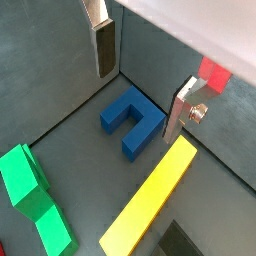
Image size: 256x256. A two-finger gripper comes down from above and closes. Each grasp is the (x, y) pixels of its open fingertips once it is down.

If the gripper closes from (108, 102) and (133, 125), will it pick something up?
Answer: Yes

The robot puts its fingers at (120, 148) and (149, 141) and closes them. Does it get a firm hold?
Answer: No

